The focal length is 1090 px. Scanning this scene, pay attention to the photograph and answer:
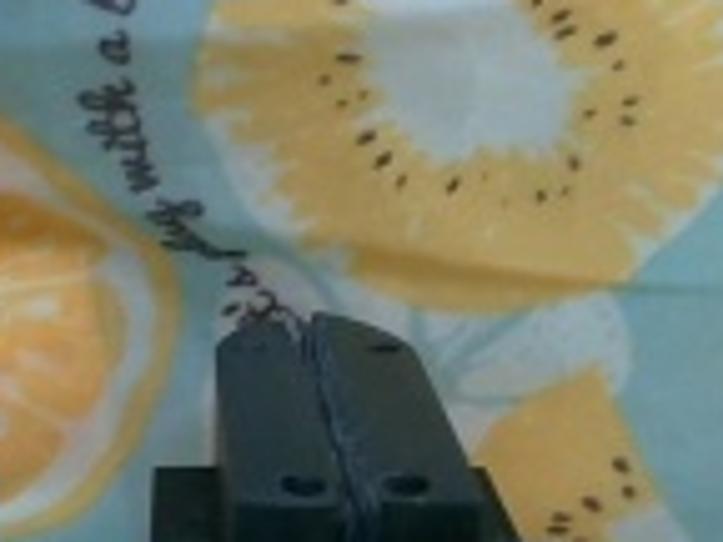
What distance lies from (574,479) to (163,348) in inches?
1.78

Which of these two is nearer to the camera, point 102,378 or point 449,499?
point 449,499

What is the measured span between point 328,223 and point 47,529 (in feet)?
0.144

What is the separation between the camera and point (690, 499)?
119 mm

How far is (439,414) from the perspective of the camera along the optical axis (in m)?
0.088

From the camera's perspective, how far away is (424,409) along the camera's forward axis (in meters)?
0.088

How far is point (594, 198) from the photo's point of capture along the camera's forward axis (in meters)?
0.133

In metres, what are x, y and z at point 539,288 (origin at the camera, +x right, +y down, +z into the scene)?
(0.019, 0.002, 0.126)

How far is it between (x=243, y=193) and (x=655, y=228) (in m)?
0.049

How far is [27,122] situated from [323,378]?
0.058 m

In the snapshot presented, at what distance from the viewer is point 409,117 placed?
0.452 ft

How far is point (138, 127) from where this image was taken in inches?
5.08

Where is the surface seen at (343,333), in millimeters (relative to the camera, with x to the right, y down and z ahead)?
(-2, 6, 99)

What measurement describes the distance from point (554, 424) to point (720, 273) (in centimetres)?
2.9

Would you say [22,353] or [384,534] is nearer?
[384,534]

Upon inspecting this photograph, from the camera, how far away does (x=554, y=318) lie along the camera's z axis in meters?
0.125

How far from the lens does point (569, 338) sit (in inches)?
4.90

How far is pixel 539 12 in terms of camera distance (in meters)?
0.148

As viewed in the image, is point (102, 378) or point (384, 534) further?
point (102, 378)

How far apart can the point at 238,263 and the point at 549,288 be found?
1.40 inches

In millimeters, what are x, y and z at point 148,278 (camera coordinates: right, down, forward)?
(-22, 1, 112)

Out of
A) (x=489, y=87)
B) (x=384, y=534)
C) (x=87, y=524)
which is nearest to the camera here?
(x=384, y=534)

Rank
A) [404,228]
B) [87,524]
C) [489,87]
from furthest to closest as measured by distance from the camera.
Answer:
1. [489,87]
2. [404,228]
3. [87,524]
